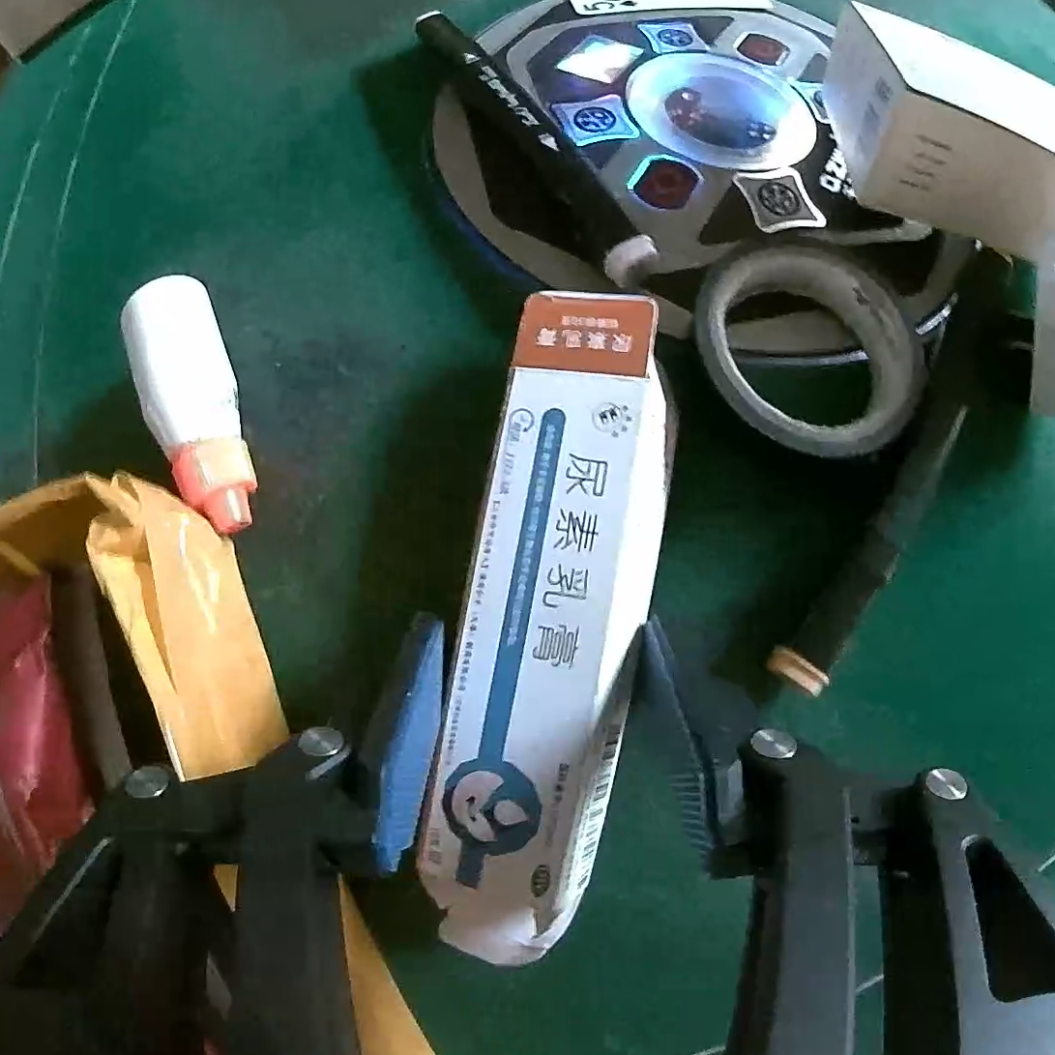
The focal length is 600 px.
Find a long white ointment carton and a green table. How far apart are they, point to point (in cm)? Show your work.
Long white ointment carton: at (550, 604), depth: about 10.8 cm
Green table: at (259, 149), depth: about 17.2 cm
Difference in the image plane: about 17.8 cm
Depth difference = 17.2 - 10.8 = 6.4 cm
Straight-line distance = sqrt(difference in the image plane^2 + depth difference^2) = sqrt(17.8^2 + 6.4^2) = 18.9 cm
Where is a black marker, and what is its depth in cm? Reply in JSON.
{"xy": [532, 141], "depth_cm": 14.3}
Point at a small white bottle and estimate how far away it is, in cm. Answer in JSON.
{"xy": [189, 393], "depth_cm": 12.5}
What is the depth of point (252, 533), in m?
0.14
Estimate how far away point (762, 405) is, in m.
0.12
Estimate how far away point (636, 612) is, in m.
0.11
